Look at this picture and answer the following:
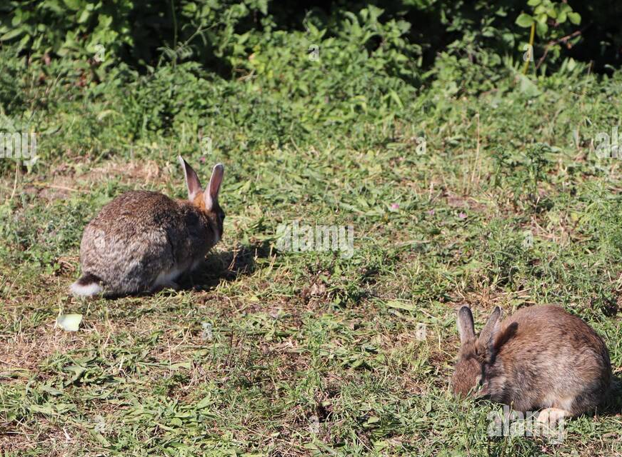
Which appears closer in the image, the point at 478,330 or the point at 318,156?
the point at 478,330

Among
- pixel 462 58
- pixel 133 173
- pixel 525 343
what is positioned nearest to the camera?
pixel 525 343

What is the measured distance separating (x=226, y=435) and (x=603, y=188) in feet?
13.7

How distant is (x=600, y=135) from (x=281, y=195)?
288cm

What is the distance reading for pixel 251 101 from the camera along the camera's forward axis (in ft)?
33.5

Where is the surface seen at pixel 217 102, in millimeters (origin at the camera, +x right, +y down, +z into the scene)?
(-854, -1149, 10089)

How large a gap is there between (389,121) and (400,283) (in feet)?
8.69

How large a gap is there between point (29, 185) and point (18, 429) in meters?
3.50

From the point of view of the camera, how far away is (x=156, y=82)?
1011 centimetres

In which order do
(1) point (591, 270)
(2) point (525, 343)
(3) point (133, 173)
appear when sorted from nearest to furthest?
(2) point (525, 343) < (1) point (591, 270) < (3) point (133, 173)

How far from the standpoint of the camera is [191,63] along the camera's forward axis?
34.4 ft

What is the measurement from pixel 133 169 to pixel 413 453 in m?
4.43

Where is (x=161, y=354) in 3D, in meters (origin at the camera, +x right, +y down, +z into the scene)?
(-0.93, 0.79, 6.84)

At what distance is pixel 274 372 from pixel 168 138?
381 centimetres

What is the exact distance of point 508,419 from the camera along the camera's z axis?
608cm

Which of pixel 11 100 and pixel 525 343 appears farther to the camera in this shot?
pixel 11 100

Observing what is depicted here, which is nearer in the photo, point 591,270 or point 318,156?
point 591,270

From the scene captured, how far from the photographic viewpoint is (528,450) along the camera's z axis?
5.79m

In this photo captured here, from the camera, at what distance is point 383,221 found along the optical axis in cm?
851

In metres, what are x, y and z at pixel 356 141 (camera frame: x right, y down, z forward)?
(0.40, -0.76, 9.70)

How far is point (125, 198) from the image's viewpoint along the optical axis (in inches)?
301

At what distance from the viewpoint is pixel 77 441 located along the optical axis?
5966mm

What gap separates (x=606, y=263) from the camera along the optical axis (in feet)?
25.5
